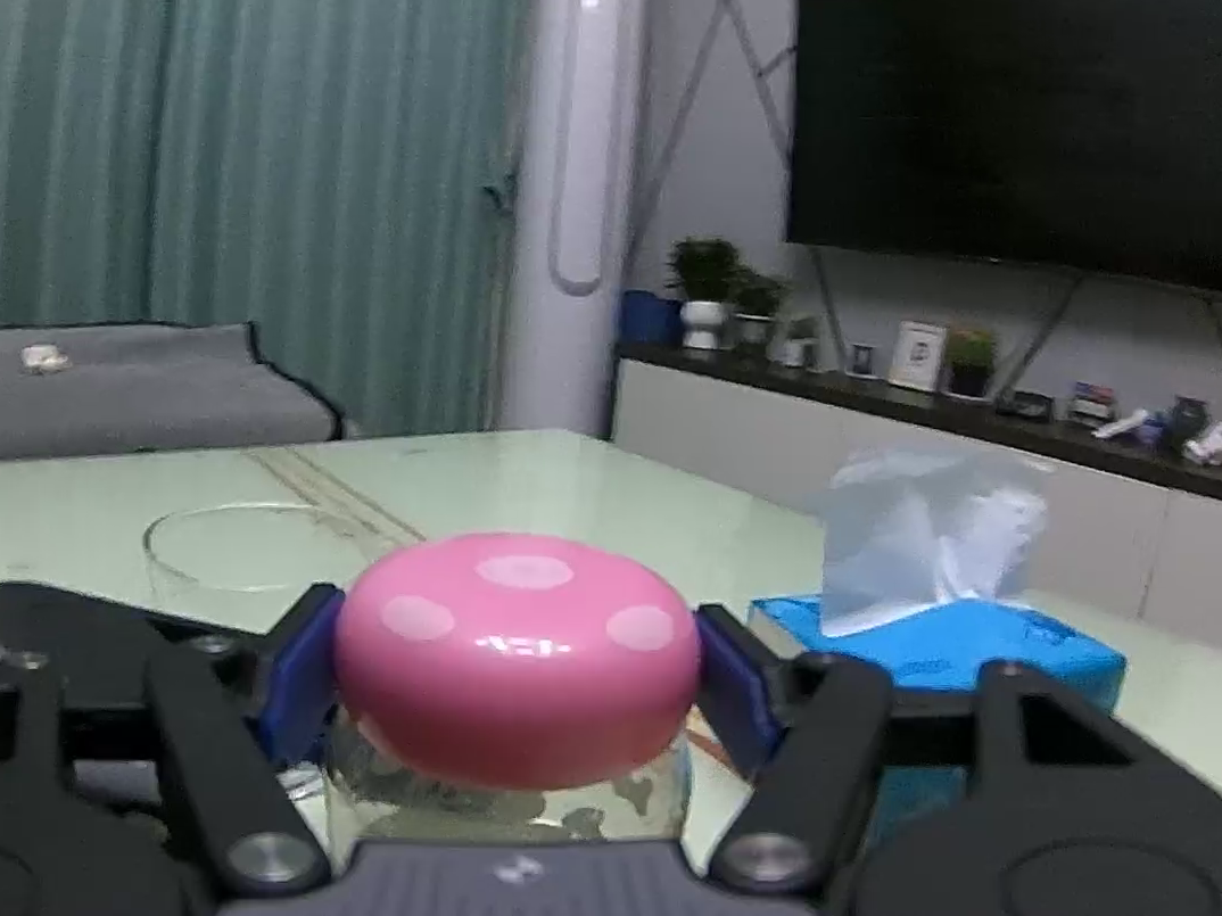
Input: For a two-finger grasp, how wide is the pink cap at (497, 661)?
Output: 0.053 meters
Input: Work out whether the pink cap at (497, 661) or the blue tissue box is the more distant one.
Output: the blue tissue box
